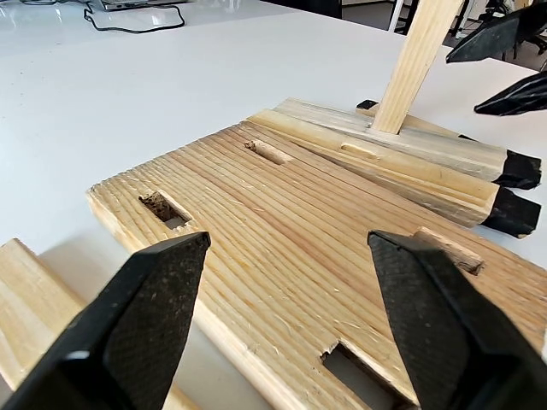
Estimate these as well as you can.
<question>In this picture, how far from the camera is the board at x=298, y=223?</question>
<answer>152 mm</answer>
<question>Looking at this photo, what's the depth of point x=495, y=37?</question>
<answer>210 mm</answer>
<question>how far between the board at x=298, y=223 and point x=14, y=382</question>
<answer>136 mm</answer>
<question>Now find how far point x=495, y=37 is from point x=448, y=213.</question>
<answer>161 mm</answer>
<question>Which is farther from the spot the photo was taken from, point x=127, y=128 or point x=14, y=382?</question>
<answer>Point x=127, y=128</answer>
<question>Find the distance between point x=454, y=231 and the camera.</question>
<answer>154 mm</answer>
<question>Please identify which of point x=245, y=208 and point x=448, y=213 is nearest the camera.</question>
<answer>Point x=245, y=208</answer>
